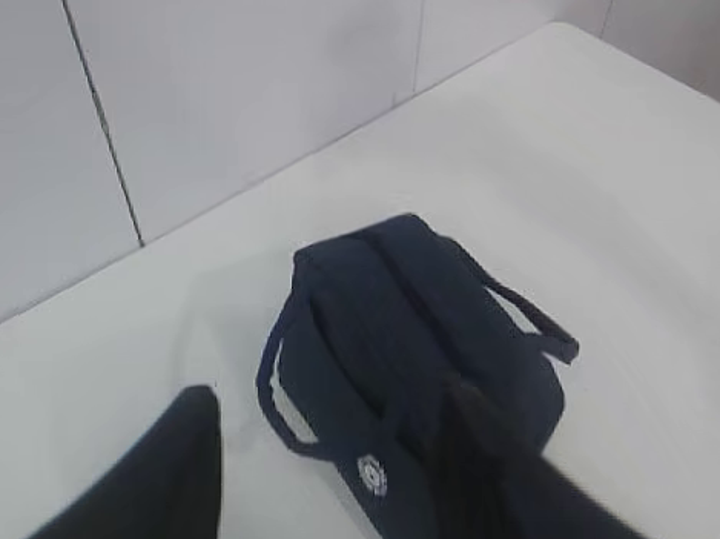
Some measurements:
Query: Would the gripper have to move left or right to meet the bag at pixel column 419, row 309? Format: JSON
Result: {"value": "right"}
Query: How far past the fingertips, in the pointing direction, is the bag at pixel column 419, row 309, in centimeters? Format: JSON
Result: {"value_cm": 37.5}
